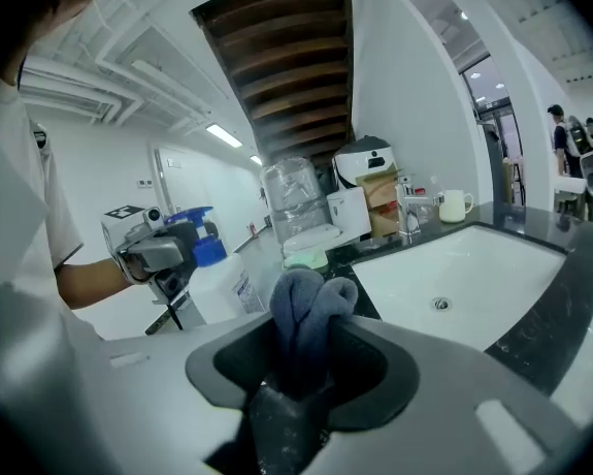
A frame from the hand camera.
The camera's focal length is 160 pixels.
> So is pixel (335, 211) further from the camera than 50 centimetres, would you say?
yes
